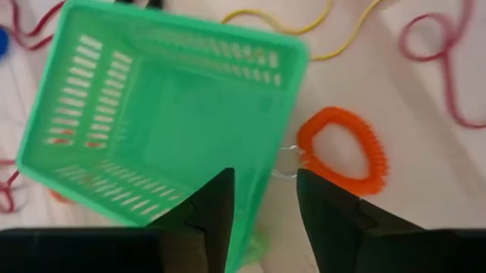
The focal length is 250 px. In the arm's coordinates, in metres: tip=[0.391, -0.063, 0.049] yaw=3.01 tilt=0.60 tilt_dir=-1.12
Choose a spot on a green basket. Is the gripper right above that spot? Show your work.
Green basket: pixel (168, 94)
Spot straight below the gripper: (269, 181)
Error right in the image ≈ -0.089 m
Error up in the image ≈ 0.065 m
Image right, in the arm's axes = (cos(yaw), sin(yaw)) = (cos(3.01), sin(3.01)) = (-0.991, 0.131)
Image up, in the arm's axes = (-sin(yaw), cos(yaw)) = (-0.131, -0.991)
Move = error right × image right + error up × image up = -0.089 × (-0.991, 0.131) + 0.065 × (-0.131, -0.991) = (0.080, -0.076) m
Target = tip + move = (0.391, -0.063) + (0.080, -0.076) = (0.471, -0.139) m
Distance to move = √(0.080² + (-0.076)²) = 0.110 m
Lined up (within 0.02 m)? 0.110 ≥ 0.02, so no
